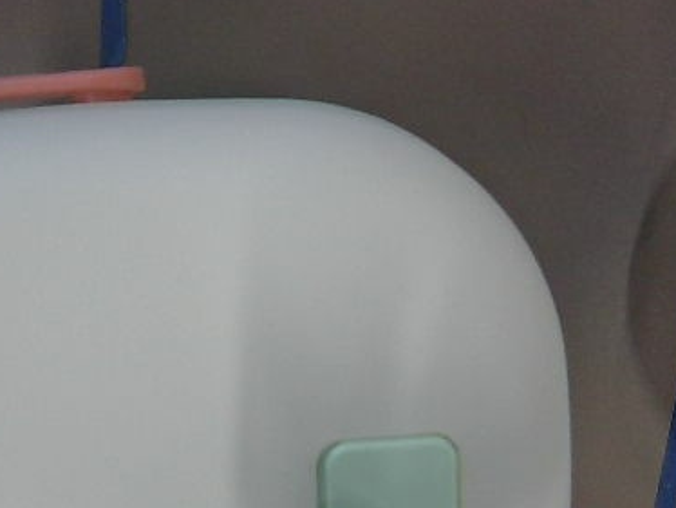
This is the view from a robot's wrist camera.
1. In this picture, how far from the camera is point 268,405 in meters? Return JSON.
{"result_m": 0.158}
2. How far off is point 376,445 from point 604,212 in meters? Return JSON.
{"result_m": 0.211}
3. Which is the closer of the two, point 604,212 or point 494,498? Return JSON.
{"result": "point 494,498"}
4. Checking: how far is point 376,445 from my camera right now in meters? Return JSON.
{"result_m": 0.159}
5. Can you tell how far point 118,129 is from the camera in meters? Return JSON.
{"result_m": 0.160}
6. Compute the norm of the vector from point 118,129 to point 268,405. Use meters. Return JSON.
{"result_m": 0.061}
